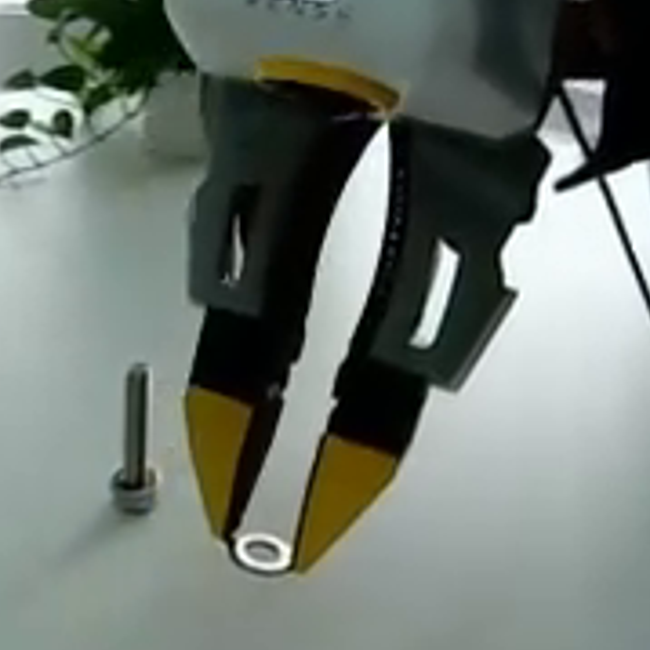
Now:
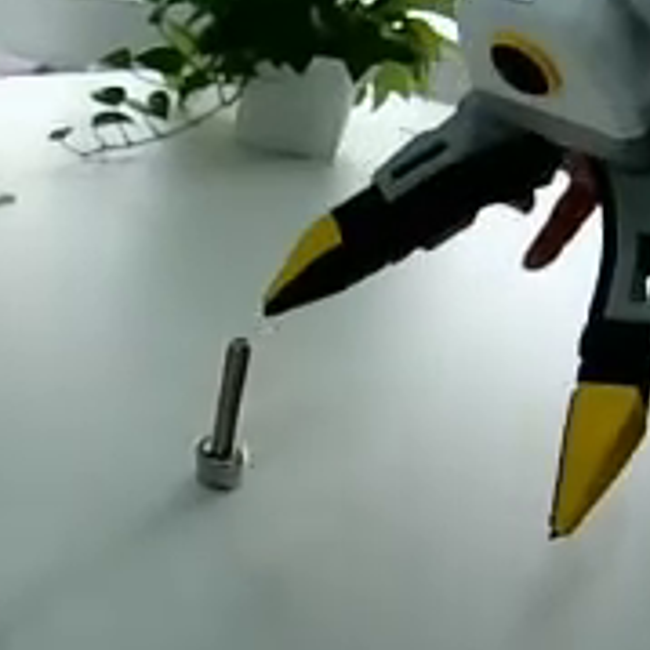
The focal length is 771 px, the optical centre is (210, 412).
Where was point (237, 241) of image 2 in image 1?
[149, 253]
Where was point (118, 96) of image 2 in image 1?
[22, 119]
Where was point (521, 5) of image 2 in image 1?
moved
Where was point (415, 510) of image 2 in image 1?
hidden
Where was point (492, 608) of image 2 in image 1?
[418, 603]
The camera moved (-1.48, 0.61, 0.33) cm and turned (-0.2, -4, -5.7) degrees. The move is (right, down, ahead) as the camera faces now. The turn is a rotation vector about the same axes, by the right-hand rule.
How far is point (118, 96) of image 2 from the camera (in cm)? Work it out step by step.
Match in image 1: (22, 119)
Lens distortion: too large to triangulate
Depth by eye ≈ 76.2 cm
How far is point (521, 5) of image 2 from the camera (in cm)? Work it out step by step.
Match in image 1: it moved, so can't triangulate
Depth by eye ≈ 19.5 cm
